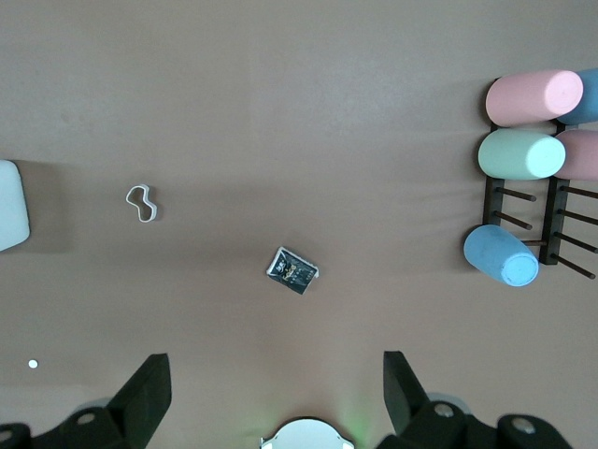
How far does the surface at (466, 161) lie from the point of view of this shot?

61.1 centimeters

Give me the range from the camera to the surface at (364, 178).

62.0 centimeters

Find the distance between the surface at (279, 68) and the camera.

57.4 centimeters

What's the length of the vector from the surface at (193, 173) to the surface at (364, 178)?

29.2 centimeters

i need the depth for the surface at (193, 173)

61.7 centimeters

